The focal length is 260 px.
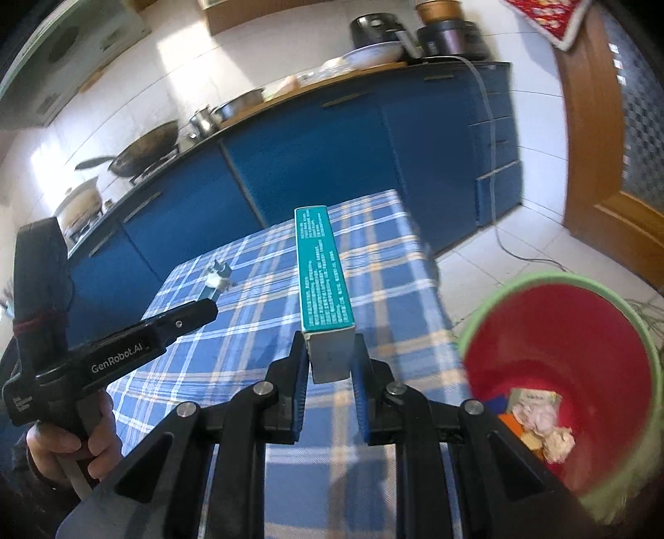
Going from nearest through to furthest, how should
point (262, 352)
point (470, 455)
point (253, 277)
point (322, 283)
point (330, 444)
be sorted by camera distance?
1. point (470, 455)
2. point (322, 283)
3. point (330, 444)
4. point (262, 352)
5. point (253, 277)

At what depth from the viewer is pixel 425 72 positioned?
1.987 feet

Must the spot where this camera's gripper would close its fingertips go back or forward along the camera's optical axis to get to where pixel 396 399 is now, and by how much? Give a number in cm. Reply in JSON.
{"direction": "back", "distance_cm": 5.9}

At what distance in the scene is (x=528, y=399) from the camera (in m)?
0.276

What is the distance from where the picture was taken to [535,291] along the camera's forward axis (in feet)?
0.686

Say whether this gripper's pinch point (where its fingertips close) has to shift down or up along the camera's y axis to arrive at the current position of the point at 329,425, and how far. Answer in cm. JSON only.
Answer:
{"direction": "down", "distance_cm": 8.0}

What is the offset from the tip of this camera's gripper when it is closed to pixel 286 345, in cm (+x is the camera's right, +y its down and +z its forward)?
(-4.4, 3.7, 12.3)

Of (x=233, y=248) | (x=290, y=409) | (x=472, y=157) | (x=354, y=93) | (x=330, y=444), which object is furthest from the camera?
(x=472, y=157)

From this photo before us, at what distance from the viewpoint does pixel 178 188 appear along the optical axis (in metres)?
0.579

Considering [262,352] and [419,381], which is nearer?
[419,381]

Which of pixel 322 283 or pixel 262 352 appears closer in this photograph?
pixel 322 283

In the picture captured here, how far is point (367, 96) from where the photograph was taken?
2.008ft

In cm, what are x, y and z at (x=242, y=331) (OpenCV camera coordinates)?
(-10.5, 7.1, 29.4)

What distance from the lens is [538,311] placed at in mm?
219

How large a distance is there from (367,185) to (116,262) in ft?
2.763

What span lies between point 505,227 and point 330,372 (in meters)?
1.280

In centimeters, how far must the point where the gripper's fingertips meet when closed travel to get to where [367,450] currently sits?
9.1

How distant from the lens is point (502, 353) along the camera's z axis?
0.268 metres

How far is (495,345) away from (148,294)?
907 millimetres

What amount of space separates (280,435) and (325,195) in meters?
0.731

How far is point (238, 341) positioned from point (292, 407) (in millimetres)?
237

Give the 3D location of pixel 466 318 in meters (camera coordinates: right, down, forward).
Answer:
(0.482, 0.157, 0.795)

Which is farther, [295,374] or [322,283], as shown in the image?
[322,283]

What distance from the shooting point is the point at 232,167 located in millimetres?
611

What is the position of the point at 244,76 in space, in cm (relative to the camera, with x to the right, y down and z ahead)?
(-37.6, -88.2, 83.4)

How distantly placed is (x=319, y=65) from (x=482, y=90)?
0.737 meters

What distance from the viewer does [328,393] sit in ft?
0.635
